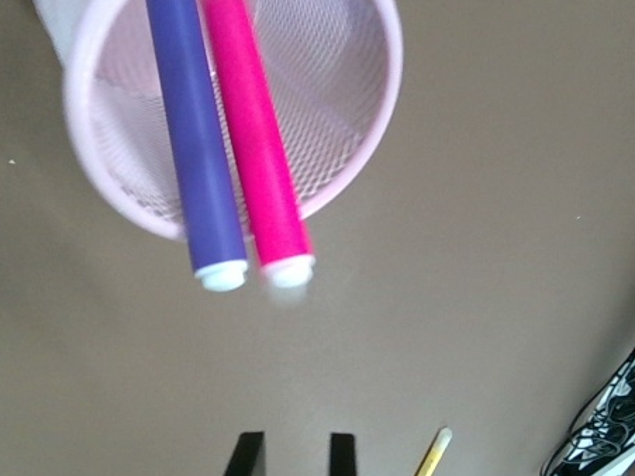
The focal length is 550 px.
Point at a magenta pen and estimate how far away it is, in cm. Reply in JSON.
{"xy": [254, 141], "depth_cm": 14.9}
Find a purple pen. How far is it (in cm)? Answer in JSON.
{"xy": [193, 141], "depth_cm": 14.8}
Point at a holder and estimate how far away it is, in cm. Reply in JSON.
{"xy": [342, 35], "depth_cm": 16.8}
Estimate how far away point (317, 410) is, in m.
0.480
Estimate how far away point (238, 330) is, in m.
0.352
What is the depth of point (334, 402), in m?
0.484
